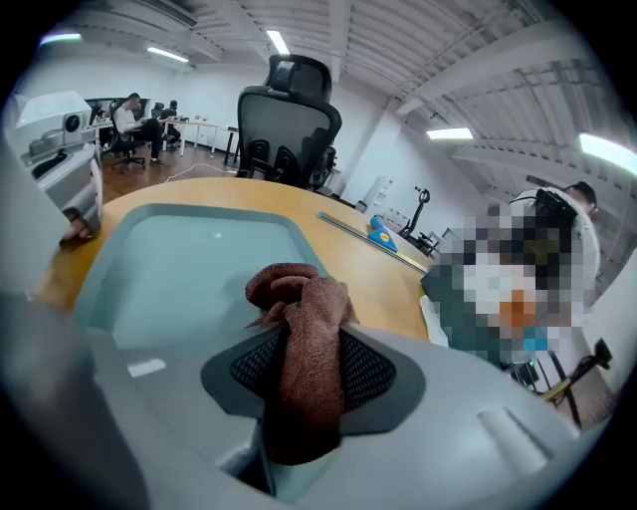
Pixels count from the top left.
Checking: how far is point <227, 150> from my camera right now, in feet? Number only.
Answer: 8.9
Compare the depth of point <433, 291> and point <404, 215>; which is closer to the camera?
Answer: point <433, 291>
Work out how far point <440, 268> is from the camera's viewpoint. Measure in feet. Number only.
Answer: 0.9
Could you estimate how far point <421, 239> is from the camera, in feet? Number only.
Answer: 6.1
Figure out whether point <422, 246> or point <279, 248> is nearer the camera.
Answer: point <279, 248>
